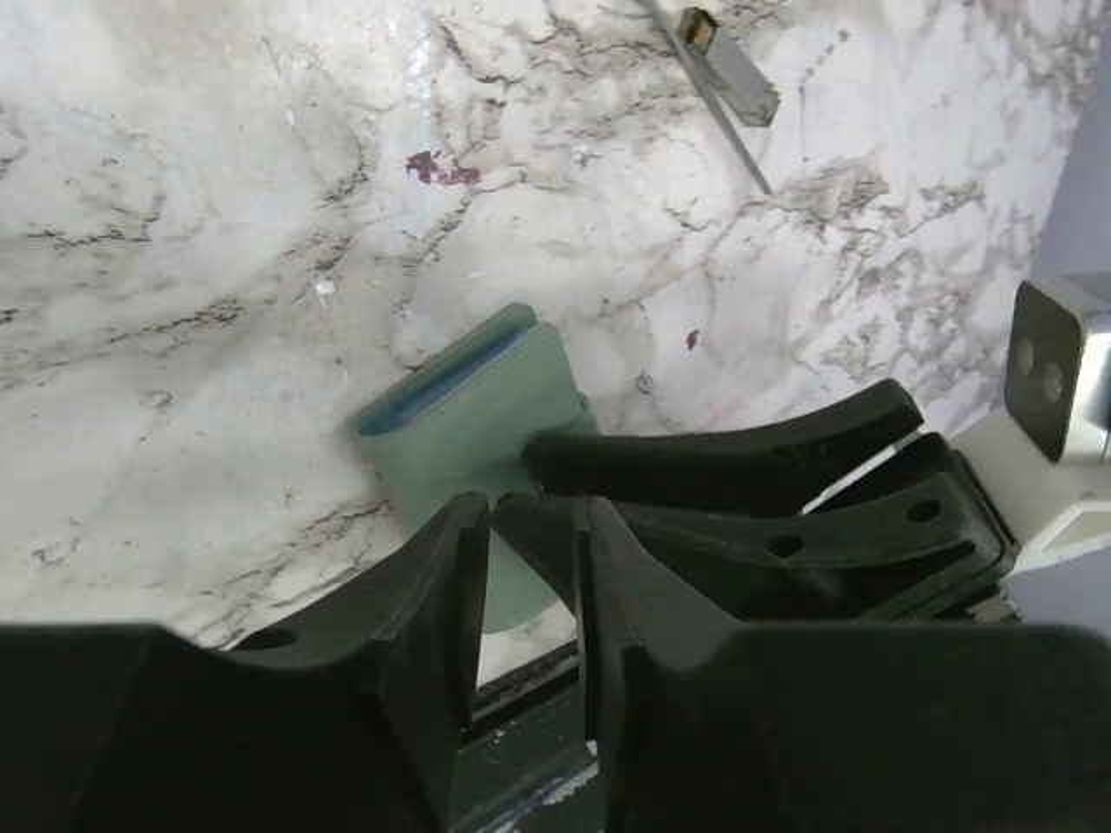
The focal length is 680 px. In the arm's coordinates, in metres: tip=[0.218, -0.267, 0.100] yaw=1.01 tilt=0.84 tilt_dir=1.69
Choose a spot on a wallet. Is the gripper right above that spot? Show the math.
Wallet: pixel (445, 434)
Spot straight below the gripper: (354, 404)
Gap right in the picture ≈ 0.018 m
Gap up in the picture ≈ -0.008 m
Picture right, in the arm's axes = (cos(yaw), sin(yaw)) = (cos(1.01), sin(1.01)) = (0.532, 0.847)
Picture up, in the arm's axes = (-sin(yaw), cos(yaw)) = (-0.847, 0.532)
Move = gap right × picture right + gap up × picture up = 0.018 × (0.532, 0.847) + (-0.008) × (-0.847, 0.532) = (0.016, 0.011) m
New position = tip + move = (0.218, -0.267) + (0.016, 0.011) = (0.234, -0.256) m
Length of the move = √(0.016² + 0.011²) = 0.019 m
Lined up (within 0.02 m)? 0.019 < 0.02, so yes
